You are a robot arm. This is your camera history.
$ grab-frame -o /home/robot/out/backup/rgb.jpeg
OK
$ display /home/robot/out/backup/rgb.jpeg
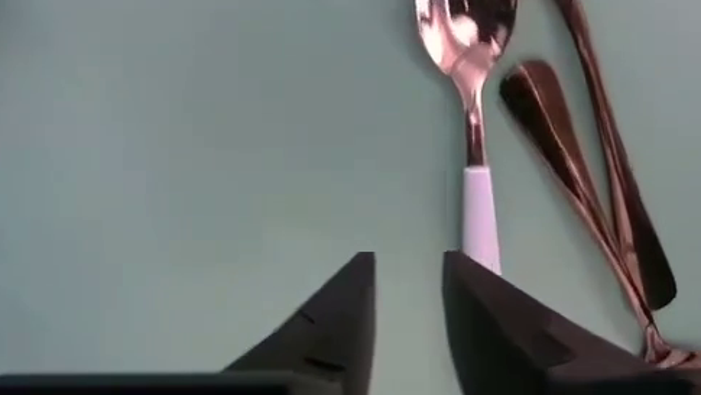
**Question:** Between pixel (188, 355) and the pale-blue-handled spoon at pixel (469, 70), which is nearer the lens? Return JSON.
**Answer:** {"value": "pale-blue-handled spoon at pixel (469, 70)"}

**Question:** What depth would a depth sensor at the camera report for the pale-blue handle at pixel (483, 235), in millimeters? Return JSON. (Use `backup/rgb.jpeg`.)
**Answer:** {"value_mm": 160}

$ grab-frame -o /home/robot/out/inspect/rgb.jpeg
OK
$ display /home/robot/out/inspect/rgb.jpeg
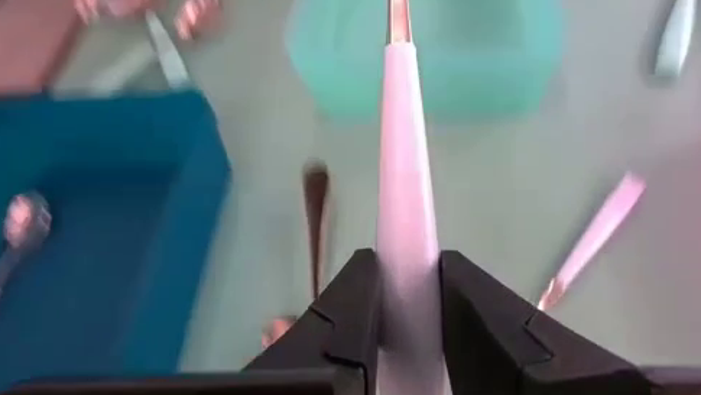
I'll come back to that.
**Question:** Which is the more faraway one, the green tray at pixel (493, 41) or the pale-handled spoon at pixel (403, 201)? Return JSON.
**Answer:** {"value": "green tray"}

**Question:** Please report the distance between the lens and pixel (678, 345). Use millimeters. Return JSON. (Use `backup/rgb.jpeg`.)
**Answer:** {"value_mm": 175}

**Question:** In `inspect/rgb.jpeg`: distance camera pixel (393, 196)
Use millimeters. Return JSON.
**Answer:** {"value_mm": 104}

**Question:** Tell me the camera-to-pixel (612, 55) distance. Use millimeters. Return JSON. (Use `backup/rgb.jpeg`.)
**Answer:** {"value_mm": 145}

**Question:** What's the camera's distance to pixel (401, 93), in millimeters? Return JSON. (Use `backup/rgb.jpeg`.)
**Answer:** {"value_mm": 150}

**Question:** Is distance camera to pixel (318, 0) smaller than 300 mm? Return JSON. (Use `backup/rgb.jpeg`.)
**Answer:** {"value": true}

